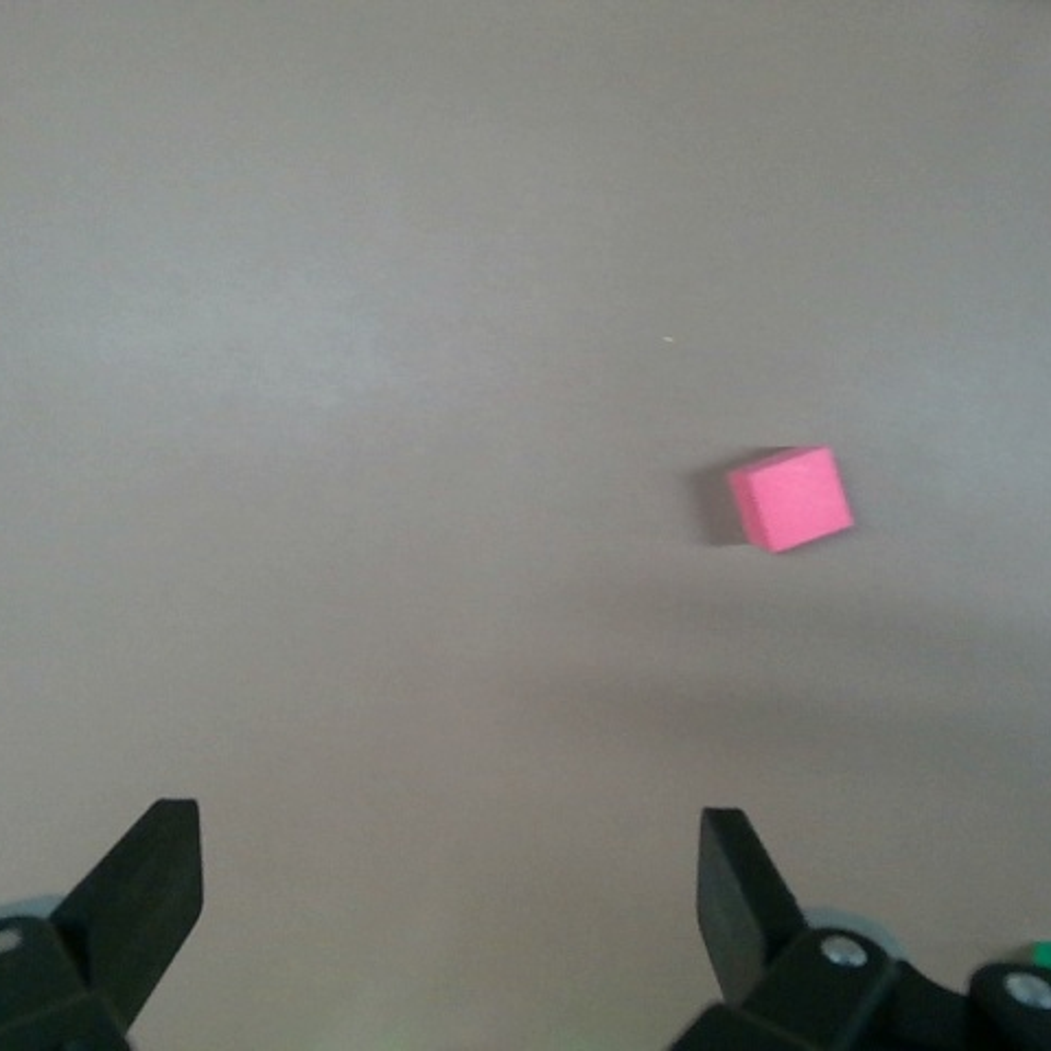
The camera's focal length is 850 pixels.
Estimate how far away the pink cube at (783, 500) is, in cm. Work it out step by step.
Physical size ≈ 7.3 cm
Edges: (740, 516), (839, 481)
Apparent size = √((839 − 740)² + (516 − 481)²) = 105 px
Depth = focal length × physical size / apparent size = 850 × 7.3 / 105 = 59.1 cm
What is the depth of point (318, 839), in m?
0.692
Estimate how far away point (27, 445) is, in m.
0.664
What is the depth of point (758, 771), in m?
0.678
